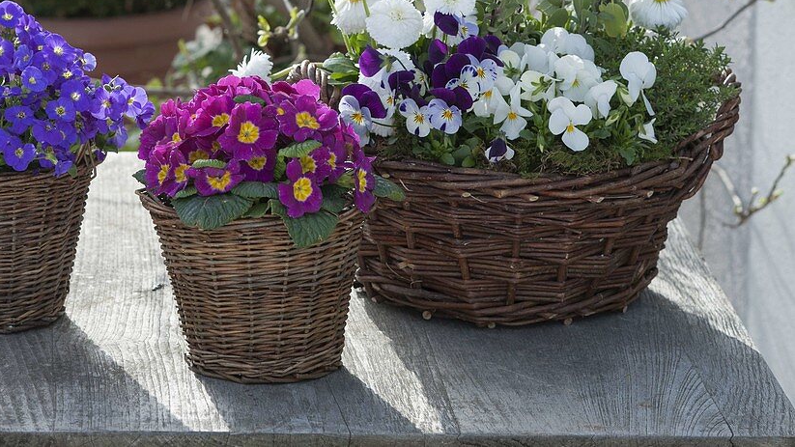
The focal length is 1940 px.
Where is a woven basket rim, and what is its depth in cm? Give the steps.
Pixel: (588, 177)
Edge pixels: (378, 168), (738, 107)
Apparent size = sqrt((738 - 378)^2 + (168 - 107)^2) = 365 px
Actual size ≈ 24.3 cm
Depth = focal length * actual size / apparent size = 1940 * 24.3 / 365 = 129.2 cm
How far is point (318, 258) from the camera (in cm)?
121.4
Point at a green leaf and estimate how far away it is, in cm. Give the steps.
Pixel: (211, 209)
Edge pixels: (176, 212), (252, 205)
Apparent size = sqrt((252 - 176)^2 + (212 - 205)^2) = 76 px
Actual size ≈ 4.7 cm
Depth = focal length * actual size / apparent size = 1940 * 4.7 / 76 = 120.0 cm
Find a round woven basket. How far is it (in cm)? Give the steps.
Pixel: (530, 236)
Edge pixels: (361, 270), (702, 181)
Apparent size = sqrt((702 - 361)^2 + (270 - 181)^2) = 352 px
Actual size ≈ 23.5 cm
Depth = focal length * actual size / apparent size = 1940 * 23.5 / 352 = 129.5 cm
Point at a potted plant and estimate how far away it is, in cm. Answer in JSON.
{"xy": [520, 107], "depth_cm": 125.0}
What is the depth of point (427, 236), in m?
1.29
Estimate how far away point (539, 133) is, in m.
1.25
